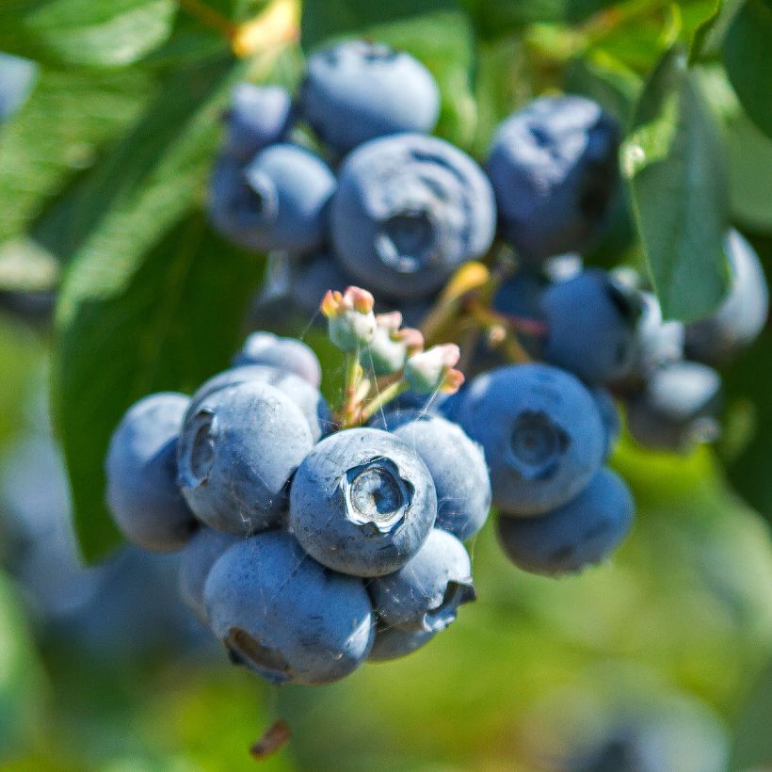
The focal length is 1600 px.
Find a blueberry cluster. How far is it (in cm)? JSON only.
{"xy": [307, 503], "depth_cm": 13.5}
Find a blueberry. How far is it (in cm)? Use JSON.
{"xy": [287, 612], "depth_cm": 13.7}
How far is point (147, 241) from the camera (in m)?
0.201
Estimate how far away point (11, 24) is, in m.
0.181
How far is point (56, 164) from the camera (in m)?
0.213
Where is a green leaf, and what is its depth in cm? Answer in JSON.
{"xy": [141, 281], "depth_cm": 19.9}
